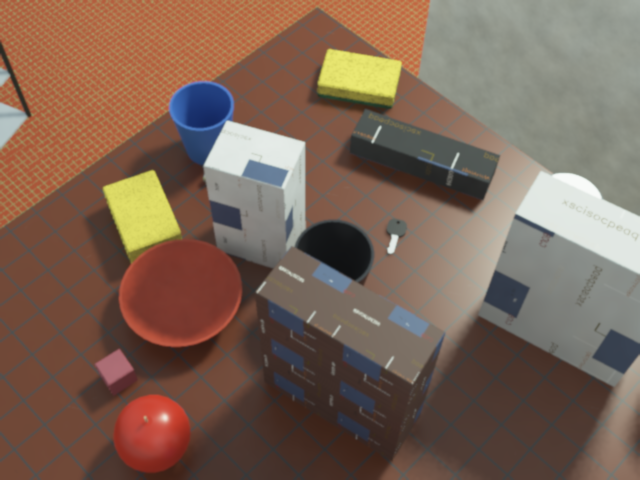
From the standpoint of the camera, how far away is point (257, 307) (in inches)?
30.64

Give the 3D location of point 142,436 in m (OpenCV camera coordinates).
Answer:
(-0.169, 0.187, 0.824)

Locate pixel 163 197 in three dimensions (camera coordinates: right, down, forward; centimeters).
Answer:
(-18.2, -5.0, 100.7)

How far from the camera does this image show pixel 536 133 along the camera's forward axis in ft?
4.975

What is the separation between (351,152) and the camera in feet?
3.571

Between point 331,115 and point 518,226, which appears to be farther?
point 331,115

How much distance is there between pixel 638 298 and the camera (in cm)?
79.2

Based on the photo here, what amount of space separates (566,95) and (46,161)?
110.5cm

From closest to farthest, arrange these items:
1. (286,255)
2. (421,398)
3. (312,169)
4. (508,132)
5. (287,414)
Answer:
(286,255), (421,398), (287,414), (312,169), (508,132)

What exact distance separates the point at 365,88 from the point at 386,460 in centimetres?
48.1

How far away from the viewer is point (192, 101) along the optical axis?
3.472ft

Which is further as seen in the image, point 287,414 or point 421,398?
point 287,414

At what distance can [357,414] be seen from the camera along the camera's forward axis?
83.7cm

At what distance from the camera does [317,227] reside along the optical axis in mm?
926

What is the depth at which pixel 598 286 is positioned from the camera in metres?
0.811

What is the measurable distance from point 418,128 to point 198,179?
0.279 meters

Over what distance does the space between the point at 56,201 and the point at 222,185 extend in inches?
10.63
